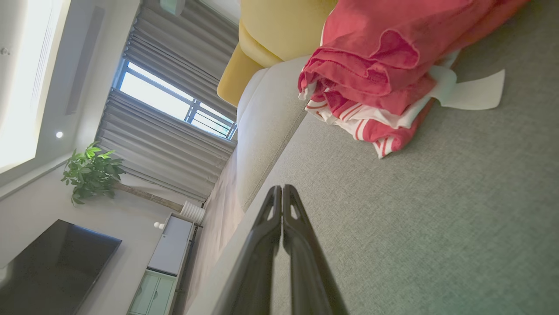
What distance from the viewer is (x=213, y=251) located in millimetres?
2041

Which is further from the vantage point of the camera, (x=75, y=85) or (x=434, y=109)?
(x=75, y=85)

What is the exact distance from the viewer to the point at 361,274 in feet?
0.514

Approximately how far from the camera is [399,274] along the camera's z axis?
13.6 centimetres

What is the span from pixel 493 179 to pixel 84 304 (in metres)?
2.897

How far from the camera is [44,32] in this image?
2037 millimetres

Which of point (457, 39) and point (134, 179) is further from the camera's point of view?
point (134, 179)

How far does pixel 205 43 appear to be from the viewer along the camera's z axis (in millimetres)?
3113

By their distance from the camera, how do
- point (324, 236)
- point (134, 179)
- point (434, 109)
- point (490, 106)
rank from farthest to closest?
point (134, 179) → point (324, 236) → point (434, 109) → point (490, 106)

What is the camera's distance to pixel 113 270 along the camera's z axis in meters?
2.300

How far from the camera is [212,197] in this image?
138.86 inches

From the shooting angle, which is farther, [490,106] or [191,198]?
[191,198]

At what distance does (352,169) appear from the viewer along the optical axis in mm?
212

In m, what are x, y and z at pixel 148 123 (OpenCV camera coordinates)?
(-2.136, -0.829, 3.456)

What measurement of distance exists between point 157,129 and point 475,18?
13.317 feet

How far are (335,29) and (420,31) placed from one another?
0.109 metres

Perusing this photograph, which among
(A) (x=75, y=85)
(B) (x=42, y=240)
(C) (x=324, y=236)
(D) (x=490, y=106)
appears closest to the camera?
(D) (x=490, y=106)

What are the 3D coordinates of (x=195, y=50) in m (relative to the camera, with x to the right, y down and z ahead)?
(-1.242, -1.831, 3.125)

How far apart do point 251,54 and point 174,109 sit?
216.5cm

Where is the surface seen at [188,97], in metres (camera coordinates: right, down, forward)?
(-1.515, -1.280, 3.542)

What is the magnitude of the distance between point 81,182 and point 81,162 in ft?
0.899

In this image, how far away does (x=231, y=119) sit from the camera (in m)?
3.629

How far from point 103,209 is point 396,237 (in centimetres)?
366.3
